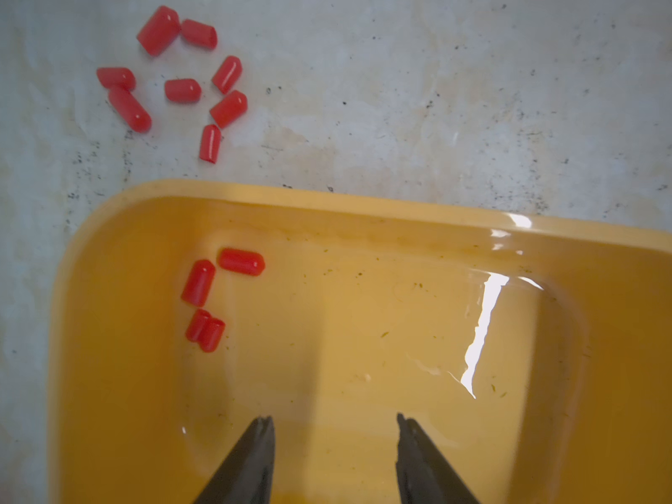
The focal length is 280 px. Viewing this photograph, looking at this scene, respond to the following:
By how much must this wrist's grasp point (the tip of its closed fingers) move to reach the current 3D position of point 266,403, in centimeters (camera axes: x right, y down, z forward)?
(-3.5, 2.6, 6.1)

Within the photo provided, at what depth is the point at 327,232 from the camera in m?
0.148

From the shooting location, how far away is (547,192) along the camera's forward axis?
152mm

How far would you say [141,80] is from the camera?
0.156 meters

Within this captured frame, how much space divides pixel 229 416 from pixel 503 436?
0.496 feet

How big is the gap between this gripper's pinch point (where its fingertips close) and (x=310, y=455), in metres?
0.081

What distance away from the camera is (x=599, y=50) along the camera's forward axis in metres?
0.150

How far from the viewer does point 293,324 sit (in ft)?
0.502

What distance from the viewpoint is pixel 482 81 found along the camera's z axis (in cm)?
15.2

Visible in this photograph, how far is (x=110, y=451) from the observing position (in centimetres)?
11.3

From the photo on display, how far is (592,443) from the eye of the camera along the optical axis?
0.139 metres

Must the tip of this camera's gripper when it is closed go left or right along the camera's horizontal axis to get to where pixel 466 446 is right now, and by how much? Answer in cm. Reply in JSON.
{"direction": "right", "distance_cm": 7.5}

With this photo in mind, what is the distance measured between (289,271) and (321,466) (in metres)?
0.104

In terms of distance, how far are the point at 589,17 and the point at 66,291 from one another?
0.842ft

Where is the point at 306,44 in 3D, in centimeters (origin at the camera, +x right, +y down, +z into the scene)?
(-1.6, -10.3, 15.3)

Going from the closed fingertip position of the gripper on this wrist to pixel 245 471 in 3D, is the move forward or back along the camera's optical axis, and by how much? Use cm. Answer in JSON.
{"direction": "back", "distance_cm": 2.9}

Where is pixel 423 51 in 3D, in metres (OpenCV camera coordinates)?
(0.045, -0.097, 0.152)

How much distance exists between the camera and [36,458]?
163 mm

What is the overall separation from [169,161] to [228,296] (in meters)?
0.079

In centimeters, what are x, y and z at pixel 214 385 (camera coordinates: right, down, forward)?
(-6.9, 7.2, 15.4)

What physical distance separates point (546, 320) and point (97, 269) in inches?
8.18

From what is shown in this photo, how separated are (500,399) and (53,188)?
0.277 meters
